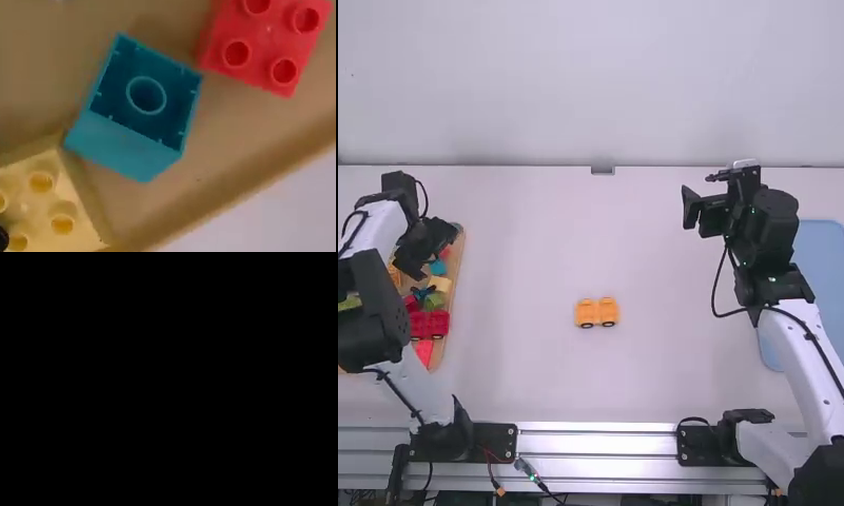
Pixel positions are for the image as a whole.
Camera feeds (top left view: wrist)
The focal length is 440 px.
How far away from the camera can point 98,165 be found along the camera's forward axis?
0.161 m

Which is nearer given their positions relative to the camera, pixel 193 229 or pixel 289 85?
pixel 289 85

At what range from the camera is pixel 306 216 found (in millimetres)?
180

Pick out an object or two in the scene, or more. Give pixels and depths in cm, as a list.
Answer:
- pale yellow block (40,207): 14.2 cm
- teal block (135,120): 13.4 cm
- red block (264,31): 13.4 cm
- wooden tray (245,185): 16.4 cm

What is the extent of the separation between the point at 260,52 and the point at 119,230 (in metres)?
0.086

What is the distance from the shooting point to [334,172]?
0.174 m

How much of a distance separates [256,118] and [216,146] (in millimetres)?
18

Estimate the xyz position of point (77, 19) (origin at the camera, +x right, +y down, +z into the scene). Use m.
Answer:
(-0.030, -0.035, 0.145)

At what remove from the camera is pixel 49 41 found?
5.76 inches

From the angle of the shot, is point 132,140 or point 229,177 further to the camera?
point 229,177

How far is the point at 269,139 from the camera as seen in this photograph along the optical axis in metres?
0.163

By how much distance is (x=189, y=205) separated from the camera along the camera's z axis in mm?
168

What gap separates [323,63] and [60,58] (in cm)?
9.2

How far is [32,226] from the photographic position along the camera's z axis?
0.144 m

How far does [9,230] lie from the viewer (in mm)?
143

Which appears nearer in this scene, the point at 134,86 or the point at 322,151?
the point at 134,86

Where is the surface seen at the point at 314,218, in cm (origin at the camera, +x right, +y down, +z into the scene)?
(6.1, 3.8, 18.0)

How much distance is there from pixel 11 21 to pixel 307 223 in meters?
0.138
